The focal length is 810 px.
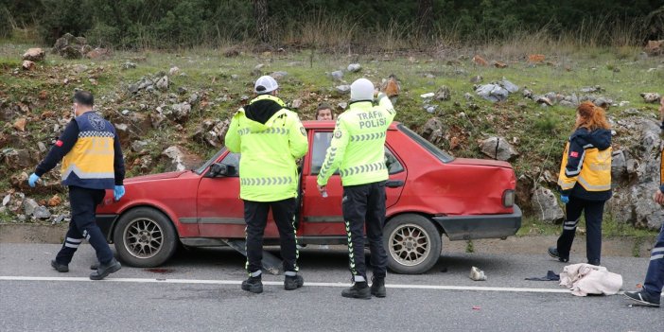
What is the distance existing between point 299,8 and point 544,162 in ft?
43.4

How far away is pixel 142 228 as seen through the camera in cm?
838

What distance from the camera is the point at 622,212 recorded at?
1020 cm

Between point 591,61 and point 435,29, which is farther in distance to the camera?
point 435,29

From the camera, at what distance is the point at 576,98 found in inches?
490

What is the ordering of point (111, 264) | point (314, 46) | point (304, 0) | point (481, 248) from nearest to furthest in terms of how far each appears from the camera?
point (111, 264) < point (481, 248) < point (314, 46) < point (304, 0)

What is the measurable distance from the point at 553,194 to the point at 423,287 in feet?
11.9

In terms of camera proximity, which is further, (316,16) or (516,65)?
(316,16)

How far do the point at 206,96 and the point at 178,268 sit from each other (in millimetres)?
4902

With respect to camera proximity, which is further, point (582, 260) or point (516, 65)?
point (516, 65)

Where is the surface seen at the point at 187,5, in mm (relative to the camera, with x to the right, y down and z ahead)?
(-3332, -3714, 18734)

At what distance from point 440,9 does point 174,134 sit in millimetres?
13682

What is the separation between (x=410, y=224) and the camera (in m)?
8.03

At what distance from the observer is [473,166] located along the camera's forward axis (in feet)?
26.5

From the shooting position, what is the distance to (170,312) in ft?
21.6

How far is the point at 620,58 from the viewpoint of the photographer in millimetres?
16969

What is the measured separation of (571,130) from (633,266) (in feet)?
10.5

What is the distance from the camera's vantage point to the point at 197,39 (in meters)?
17.9

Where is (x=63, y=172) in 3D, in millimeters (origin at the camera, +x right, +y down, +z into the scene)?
(-2593, 64, 7844)

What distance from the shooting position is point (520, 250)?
9.52 m

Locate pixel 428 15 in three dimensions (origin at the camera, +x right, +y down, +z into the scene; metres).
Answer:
(2.39, -3.75, 20.22)

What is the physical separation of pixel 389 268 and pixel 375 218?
3.53 feet

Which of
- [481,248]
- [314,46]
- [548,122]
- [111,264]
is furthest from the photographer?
[314,46]
